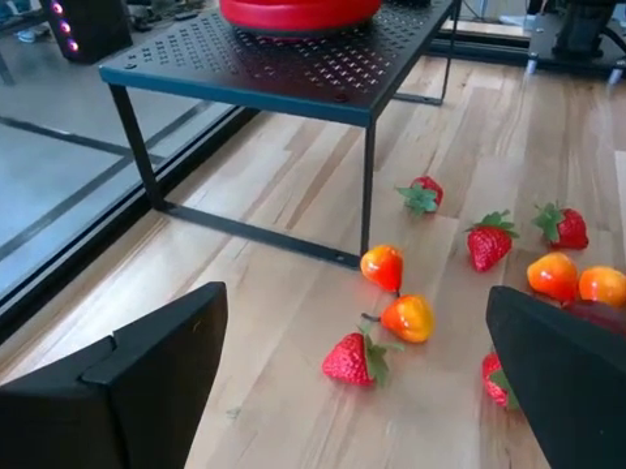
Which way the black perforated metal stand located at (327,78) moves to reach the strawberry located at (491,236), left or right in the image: right.
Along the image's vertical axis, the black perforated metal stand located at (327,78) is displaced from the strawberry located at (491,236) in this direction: up.
